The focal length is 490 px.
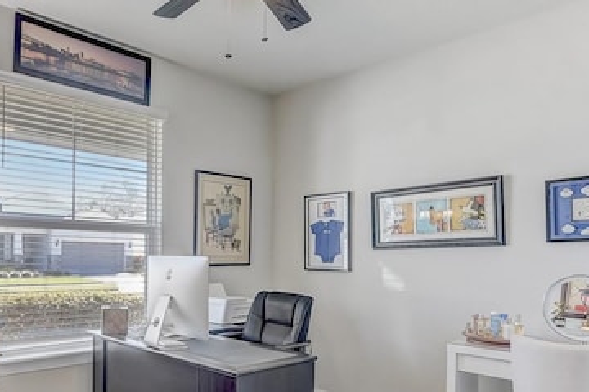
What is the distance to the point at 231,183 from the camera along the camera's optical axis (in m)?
4.35

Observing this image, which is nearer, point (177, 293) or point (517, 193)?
point (177, 293)

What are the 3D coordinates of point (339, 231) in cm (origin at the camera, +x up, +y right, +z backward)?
(-31, 36, -422)

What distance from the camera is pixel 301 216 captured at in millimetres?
4524

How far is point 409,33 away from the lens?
3607 millimetres

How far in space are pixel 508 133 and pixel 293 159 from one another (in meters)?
1.83

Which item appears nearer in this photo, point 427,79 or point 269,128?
point 427,79

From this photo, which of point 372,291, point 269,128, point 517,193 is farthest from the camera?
point 269,128

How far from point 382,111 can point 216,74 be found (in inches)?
55.5

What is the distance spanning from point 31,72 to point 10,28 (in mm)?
284

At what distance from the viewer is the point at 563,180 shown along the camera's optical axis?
3193 millimetres

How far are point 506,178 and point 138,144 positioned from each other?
2.59 m

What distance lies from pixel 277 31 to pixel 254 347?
211 cm

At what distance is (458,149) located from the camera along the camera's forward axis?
3664 millimetres

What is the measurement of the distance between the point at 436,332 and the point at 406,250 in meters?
0.63

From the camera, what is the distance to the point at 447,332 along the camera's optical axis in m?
3.56

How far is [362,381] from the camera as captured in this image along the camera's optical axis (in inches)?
155

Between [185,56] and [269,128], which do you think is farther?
[269,128]

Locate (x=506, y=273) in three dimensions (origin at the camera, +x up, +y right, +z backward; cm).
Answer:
(-52, 136, -336)

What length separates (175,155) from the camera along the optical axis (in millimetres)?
3910

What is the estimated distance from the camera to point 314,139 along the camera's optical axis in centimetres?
451

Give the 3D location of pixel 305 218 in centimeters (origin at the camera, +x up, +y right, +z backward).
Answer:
(-21, 8, -448)

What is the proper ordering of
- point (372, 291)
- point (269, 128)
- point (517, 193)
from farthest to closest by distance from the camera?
point (269, 128) > point (372, 291) > point (517, 193)
